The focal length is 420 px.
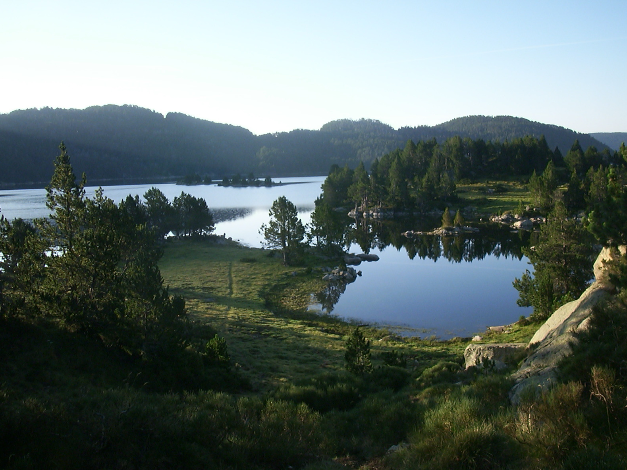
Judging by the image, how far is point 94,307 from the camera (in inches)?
659

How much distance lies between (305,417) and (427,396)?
3620 mm

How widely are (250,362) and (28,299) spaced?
1007cm

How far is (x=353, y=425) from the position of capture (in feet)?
32.4

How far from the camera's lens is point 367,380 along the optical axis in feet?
48.9

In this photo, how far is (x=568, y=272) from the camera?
88.0 feet

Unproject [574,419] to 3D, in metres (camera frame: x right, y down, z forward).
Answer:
(4.09, 2.90, 6.60)

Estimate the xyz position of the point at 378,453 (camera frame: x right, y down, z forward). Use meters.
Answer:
(1.29, 4.34, 8.28)

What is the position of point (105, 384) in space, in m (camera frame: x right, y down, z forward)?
(-6.74, 4.84, 13.40)

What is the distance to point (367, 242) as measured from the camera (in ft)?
229

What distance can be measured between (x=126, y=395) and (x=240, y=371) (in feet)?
28.8

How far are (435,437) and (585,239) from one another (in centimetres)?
2546

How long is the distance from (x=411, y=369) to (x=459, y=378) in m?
5.11

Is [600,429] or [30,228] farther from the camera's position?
[30,228]

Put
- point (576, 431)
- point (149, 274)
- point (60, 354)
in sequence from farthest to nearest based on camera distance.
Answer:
point (149, 274) > point (60, 354) > point (576, 431)

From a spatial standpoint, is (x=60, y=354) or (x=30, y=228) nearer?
(x=60, y=354)

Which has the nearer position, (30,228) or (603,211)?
(603,211)

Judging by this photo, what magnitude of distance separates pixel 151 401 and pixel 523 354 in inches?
490

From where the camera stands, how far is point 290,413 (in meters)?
9.95

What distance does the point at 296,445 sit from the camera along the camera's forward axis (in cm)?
806

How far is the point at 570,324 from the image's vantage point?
47.2 ft

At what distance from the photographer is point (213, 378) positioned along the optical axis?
52.6 feet

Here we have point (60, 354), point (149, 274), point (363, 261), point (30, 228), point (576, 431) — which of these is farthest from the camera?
point (363, 261)
